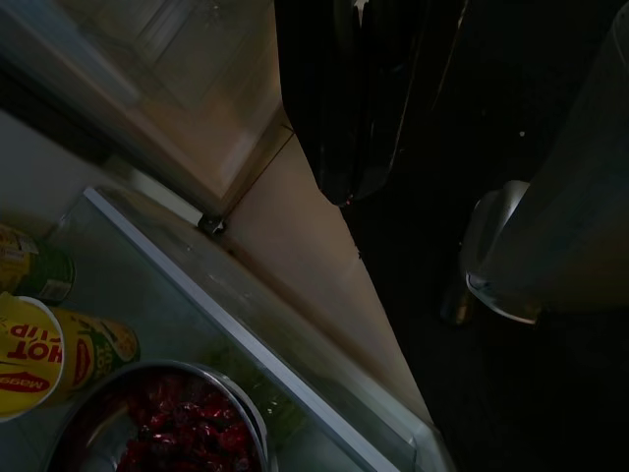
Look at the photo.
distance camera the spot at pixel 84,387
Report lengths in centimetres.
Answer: 29.2 cm
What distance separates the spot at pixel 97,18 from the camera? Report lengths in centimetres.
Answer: 32.7 cm
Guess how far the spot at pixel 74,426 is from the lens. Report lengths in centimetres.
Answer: 29.2 cm
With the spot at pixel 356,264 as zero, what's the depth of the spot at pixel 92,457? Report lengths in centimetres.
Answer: -38.5 cm
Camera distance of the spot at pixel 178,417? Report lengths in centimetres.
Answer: 30.6 cm
